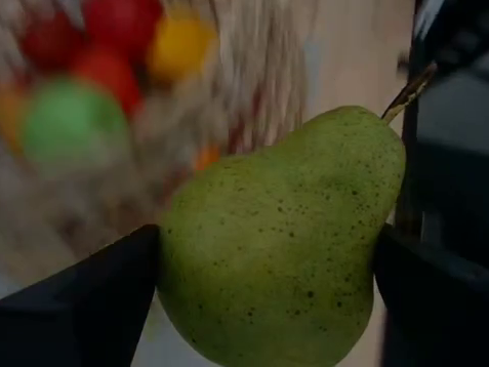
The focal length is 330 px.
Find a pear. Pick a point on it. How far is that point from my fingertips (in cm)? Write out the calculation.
Where the fingertips would meet: pixel (270, 243), depth: about 11.0 cm
Pear: pixel (277, 236), depth: about 8.7 cm
Forward = object depth - fingertip depth = 8.7 - 11.0 = -2.3 cm
Right of the fingertips: about 0.0 cm
Down from the fingertips: about -0.6 cm
Distance = sqrt(forward^2 + right^2 + down^2) = sqrt((-2.3)^2 + 0.0^2 + (-0.6)^2) = 2.4 cm
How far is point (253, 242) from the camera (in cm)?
8.7
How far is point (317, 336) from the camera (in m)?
0.089
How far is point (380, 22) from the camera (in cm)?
48.9
